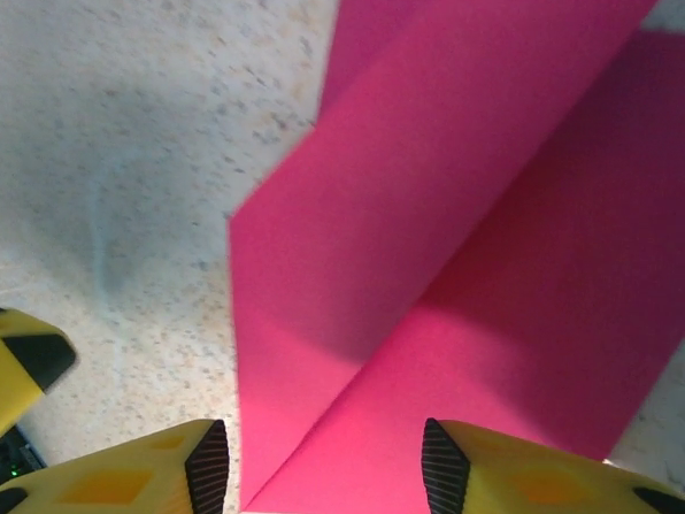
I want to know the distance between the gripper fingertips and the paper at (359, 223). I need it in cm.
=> about 5.3 centimeters
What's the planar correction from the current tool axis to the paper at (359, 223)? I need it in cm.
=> right 0.9 centimeters and up 3.3 centimeters
